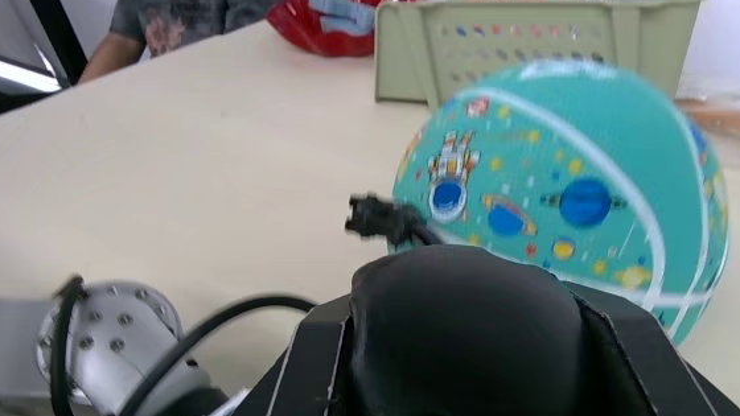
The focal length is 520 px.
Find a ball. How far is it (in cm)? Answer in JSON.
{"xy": [564, 168], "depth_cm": 21.1}
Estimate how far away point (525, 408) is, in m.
0.06
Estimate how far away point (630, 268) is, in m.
0.21
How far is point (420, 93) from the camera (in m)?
0.56
